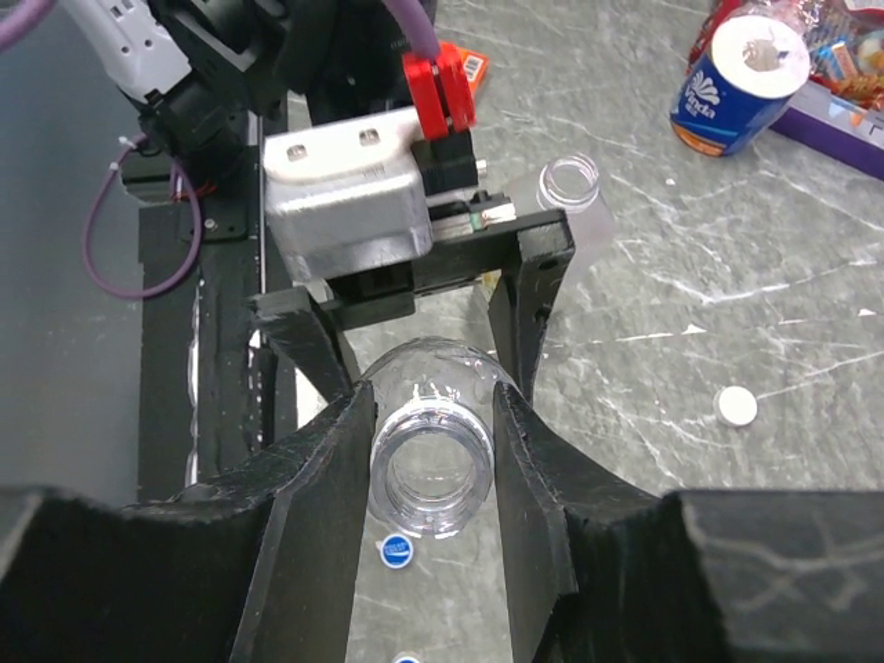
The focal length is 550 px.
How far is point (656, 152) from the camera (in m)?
0.63
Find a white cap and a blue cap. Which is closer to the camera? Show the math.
White cap: pixel (735, 404), depth ~ 54.1 cm
Blue cap: pixel (397, 549), depth ~ 48.8 cm
Comparison: 48.8 < 54.1
Answer: blue cap
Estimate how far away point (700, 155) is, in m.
0.64
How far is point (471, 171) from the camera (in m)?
0.15
